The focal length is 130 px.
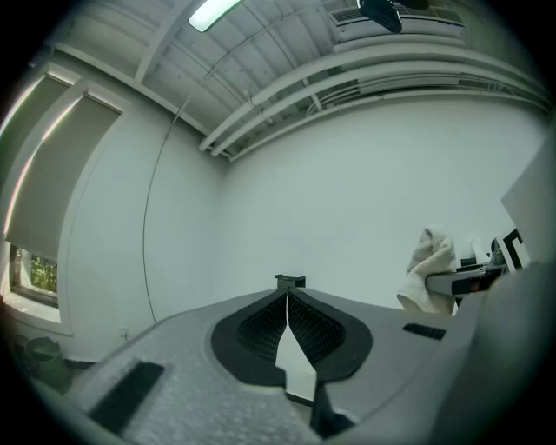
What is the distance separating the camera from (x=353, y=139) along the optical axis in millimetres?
872

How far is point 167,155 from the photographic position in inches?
43.45

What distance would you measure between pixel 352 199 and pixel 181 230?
1.573 m

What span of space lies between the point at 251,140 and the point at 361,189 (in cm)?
165.5

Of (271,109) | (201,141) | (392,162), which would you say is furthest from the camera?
(201,141)

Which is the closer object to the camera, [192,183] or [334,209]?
[334,209]

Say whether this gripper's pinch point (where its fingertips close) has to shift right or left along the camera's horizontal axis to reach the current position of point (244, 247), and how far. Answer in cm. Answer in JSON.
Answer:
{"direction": "left", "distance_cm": 34.9}

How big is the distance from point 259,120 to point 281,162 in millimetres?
511

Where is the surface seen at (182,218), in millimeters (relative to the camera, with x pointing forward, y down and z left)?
(1201, -37, 1059)

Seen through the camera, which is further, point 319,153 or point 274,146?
point 274,146

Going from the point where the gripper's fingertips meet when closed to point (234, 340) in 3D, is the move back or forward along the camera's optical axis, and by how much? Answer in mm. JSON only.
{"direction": "back", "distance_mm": 63}

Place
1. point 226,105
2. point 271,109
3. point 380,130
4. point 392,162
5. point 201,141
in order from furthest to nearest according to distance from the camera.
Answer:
1. point 201,141
2. point 226,105
3. point 271,109
4. point 380,130
5. point 392,162

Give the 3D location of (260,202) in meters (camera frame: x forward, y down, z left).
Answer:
(1.213, -0.188, 0.202)

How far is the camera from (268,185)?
1219 millimetres

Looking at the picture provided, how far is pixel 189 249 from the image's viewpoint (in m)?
1.216

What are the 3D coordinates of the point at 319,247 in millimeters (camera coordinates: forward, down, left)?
(820, 163, -242)

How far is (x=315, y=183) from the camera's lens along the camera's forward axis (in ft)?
3.127

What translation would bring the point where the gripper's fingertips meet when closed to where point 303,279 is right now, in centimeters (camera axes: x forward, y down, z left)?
(69.1, 31.7, -13.3)

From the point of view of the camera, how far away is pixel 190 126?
133.4cm

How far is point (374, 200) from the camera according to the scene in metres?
0.704

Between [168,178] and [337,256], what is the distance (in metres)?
1.732

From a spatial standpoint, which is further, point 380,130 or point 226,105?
point 226,105

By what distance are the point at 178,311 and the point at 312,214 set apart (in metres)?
1.563

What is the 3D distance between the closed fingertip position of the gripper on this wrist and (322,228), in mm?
776

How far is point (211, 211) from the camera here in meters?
1.507

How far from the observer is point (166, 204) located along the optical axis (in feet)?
3.550

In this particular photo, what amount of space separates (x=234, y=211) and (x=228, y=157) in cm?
104.5
